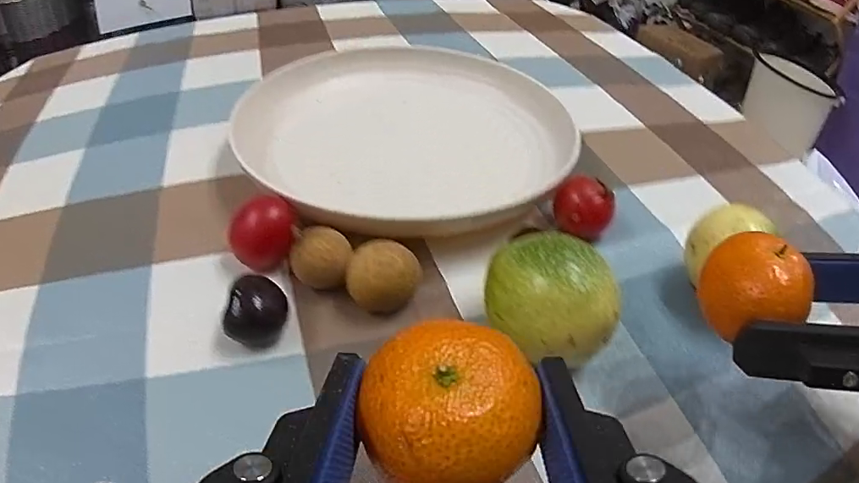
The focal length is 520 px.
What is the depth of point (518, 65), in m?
0.53
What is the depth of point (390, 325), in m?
0.26
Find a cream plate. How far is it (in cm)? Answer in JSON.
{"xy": [377, 139], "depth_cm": 38.3}
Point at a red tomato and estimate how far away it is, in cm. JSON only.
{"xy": [263, 224], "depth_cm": 26.1}
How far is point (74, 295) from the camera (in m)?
0.24
